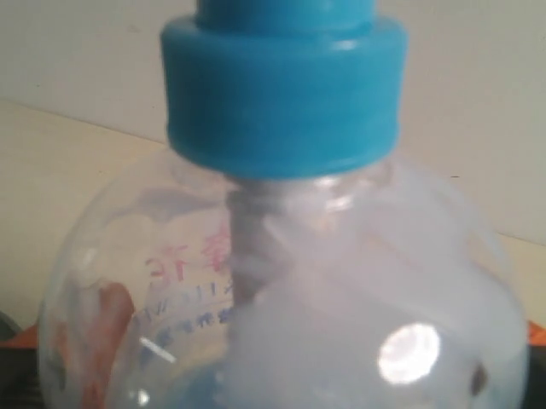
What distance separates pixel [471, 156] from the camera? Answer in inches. About 13.1 inches.
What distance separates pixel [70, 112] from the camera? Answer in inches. About 20.5 inches.
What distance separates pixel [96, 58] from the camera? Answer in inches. About 17.9 inches.
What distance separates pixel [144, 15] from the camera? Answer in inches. About 15.6 inches.
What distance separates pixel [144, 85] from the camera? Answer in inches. About 17.5 inches.
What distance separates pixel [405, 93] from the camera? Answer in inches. About 13.0 inches.
